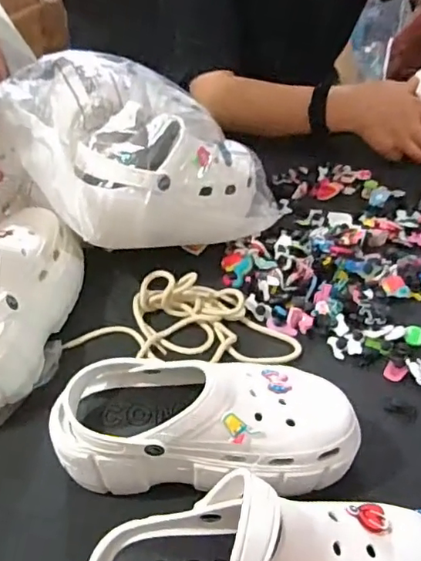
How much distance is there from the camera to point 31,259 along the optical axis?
1.874ft

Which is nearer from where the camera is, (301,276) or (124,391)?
(124,391)

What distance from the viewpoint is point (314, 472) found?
413mm

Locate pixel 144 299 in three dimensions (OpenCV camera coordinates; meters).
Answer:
(-0.076, 0.028, 0.617)

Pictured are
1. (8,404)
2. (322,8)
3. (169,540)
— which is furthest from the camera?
(322,8)

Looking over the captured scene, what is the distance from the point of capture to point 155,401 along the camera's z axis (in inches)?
18.07

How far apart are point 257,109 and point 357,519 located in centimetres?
69.5

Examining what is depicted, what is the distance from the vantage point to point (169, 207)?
2.077 feet

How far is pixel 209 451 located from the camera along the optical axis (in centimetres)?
39.9

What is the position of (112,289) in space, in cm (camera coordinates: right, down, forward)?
(-12.0, 1.7, 65.3)

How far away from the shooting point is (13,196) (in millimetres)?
691

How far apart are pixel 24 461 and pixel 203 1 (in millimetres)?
877

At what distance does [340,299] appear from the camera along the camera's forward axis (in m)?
0.617

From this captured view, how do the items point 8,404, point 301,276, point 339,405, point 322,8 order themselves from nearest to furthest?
point 339,405, point 8,404, point 301,276, point 322,8

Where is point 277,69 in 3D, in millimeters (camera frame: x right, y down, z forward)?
(126, -389, 1172)

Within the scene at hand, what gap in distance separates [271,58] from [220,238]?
0.592 meters

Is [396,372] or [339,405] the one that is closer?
[339,405]

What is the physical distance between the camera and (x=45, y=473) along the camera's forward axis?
1.471 ft

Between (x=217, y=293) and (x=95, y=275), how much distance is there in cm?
15.5

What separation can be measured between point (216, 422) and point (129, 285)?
1.015 feet

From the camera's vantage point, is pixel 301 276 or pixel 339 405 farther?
pixel 301 276

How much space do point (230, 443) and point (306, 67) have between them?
0.964 m

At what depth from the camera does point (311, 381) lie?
0.457 m
